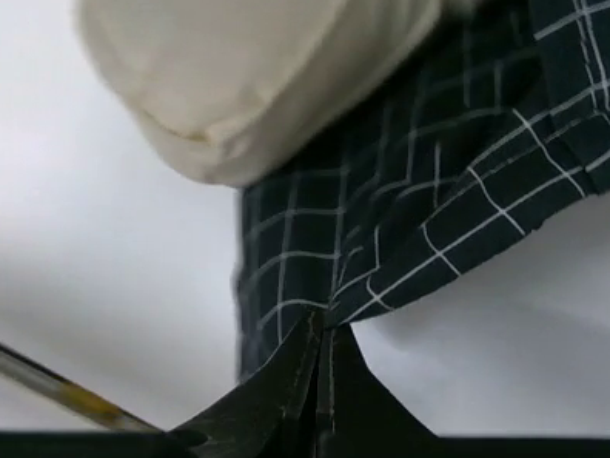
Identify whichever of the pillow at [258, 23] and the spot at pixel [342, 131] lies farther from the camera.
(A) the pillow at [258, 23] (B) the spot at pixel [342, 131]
(B)
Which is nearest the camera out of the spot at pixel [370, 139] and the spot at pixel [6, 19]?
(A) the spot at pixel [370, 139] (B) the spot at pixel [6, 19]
(A)
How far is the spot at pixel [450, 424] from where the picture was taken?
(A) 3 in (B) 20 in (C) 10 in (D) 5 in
(C)
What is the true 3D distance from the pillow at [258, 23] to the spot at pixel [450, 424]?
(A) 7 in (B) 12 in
(A)
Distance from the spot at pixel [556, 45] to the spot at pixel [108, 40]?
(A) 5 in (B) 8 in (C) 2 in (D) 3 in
(A)
